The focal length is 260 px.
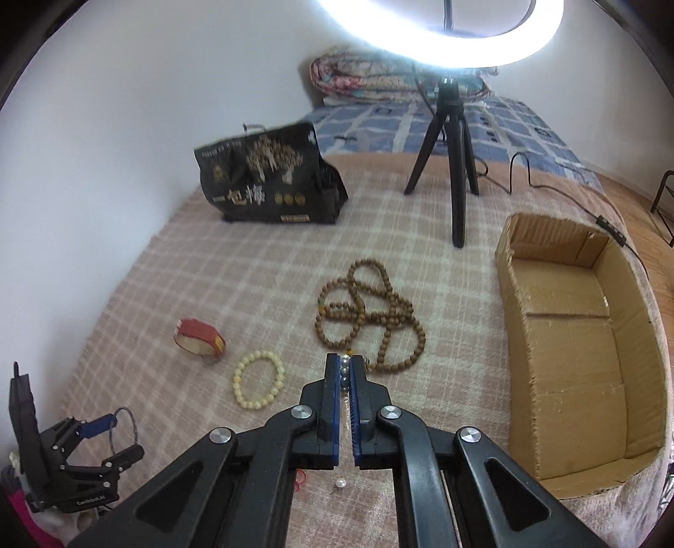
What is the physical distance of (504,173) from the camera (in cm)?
36.8

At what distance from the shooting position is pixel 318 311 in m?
0.271

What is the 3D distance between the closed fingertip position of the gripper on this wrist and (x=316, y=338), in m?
0.126

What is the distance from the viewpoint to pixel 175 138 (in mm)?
449

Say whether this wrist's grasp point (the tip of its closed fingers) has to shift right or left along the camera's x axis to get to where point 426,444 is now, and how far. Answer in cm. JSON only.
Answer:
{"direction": "right", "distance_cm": 2.3}

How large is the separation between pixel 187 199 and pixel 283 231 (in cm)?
37.6

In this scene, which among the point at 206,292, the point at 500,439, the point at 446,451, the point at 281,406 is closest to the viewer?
the point at 446,451

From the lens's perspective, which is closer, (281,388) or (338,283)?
(281,388)

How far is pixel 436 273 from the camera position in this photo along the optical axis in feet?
0.886

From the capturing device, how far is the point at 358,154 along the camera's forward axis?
48.5 centimetres

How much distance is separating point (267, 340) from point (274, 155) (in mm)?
236

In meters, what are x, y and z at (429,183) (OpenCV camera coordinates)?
(0.148, -0.179, 0.379)

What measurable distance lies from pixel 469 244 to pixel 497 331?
122 millimetres

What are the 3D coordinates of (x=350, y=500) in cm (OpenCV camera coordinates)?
(0.9, 16.4, 15.7)

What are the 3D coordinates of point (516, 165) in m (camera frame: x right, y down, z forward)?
(0.355, -0.255, 0.381)

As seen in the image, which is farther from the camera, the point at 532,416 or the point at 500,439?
the point at 500,439

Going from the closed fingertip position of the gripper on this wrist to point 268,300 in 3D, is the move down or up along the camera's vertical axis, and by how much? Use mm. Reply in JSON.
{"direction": "up", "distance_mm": 28}

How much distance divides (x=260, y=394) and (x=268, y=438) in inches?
7.12

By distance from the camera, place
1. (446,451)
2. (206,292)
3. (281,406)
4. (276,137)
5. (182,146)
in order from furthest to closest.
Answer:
1. (182,146)
2. (206,292)
3. (276,137)
4. (281,406)
5. (446,451)

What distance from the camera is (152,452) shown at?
0.656 feet

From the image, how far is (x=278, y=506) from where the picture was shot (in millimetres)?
42

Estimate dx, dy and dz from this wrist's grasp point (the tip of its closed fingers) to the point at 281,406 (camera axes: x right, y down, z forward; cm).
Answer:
(-5.3, 6.7, 8.7)

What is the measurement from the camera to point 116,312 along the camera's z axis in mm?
354

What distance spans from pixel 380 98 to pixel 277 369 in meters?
1.064

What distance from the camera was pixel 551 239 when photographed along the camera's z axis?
0.713 ft

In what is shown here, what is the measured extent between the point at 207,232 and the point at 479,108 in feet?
3.326

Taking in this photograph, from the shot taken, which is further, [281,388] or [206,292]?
[206,292]
